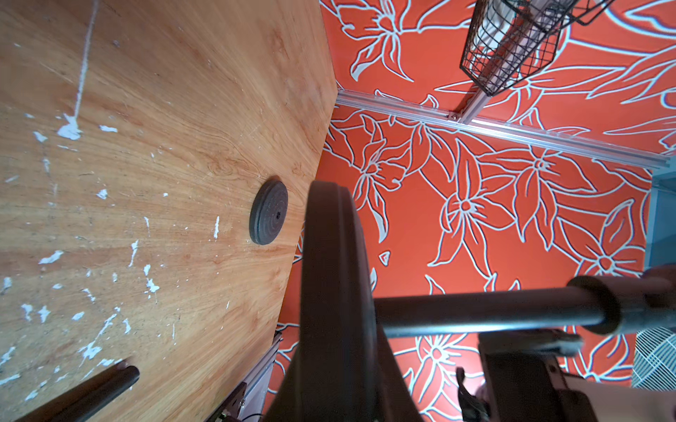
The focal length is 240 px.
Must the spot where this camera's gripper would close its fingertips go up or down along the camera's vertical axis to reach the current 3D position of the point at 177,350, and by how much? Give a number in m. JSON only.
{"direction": "down", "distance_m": 0.113}

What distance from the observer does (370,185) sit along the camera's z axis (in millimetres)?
758

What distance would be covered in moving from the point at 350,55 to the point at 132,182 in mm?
582

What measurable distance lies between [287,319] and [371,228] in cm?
37.2

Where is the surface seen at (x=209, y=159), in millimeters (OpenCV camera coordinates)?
(-147, -46, 262)

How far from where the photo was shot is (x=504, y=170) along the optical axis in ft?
2.35

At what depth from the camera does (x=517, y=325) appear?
0.12 m

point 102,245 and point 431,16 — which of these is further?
point 431,16

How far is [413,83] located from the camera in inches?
25.69

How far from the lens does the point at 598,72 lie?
467 millimetres

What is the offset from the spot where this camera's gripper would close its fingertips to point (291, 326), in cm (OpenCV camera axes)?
(-15.7, 30.4, 63.7)

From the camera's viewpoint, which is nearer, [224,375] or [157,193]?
[157,193]

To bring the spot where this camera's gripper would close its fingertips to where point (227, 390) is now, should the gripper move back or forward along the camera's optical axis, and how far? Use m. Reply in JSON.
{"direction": "back", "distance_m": 0.032}

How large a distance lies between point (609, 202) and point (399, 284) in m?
0.64

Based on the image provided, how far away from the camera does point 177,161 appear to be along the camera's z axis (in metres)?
0.22

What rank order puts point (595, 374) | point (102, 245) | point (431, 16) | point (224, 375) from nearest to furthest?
point (102, 245)
point (224, 375)
point (431, 16)
point (595, 374)

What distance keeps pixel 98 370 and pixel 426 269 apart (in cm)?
68.4

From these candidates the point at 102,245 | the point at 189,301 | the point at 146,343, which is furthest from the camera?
the point at 189,301

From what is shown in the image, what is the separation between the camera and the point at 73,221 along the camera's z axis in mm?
154

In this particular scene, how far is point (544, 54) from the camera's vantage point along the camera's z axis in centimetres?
44.3

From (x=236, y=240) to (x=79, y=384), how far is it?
192 millimetres

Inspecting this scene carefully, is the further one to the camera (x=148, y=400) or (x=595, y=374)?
(x=595, y=374)

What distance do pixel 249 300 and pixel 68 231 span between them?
331mm

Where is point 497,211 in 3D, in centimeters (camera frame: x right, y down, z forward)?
(46.1, 2.0, 70.4)

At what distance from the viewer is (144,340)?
0.23 m

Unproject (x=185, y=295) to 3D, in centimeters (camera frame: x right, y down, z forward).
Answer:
(-18.1, 9.9, 27.3)

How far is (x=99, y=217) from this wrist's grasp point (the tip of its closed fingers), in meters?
0.19
